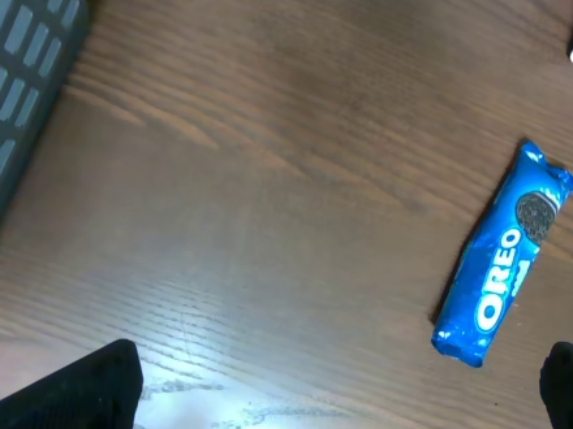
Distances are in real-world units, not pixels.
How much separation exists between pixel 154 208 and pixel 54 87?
0.364ft

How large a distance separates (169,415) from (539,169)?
1.210ft

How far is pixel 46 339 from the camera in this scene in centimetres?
34.7

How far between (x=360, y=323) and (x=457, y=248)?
109 millimetres

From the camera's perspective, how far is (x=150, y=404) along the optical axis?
1.143 ft

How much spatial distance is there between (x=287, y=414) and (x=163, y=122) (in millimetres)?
259

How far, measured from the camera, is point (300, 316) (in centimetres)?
35.4

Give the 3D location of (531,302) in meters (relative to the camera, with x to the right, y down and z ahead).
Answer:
(0.225, 0.081, 0.362)

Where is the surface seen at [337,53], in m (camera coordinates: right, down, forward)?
(0.045, -0.138, 0.361)

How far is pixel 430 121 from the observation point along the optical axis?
0.36 meters

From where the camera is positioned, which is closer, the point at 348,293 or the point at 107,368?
the point at 107,368

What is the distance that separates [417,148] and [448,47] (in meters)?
0.10

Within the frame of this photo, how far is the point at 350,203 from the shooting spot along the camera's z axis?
35.8 cm

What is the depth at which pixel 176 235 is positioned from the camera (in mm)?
352

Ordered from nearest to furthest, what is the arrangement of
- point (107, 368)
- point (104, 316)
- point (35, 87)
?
point (107, 368)
point (35, 87)
point (104, 316)

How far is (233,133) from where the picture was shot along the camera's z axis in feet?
1.17

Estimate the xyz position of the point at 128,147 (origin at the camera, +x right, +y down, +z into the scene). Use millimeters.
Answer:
(-123, -53, 353)

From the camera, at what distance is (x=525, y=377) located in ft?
1.18

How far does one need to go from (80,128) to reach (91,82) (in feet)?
0.12

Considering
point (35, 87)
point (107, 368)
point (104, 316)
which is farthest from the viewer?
point (104, 316)

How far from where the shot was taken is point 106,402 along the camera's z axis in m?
0.09

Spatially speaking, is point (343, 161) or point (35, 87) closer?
point (35, 87)

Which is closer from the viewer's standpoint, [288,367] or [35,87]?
[35,87]
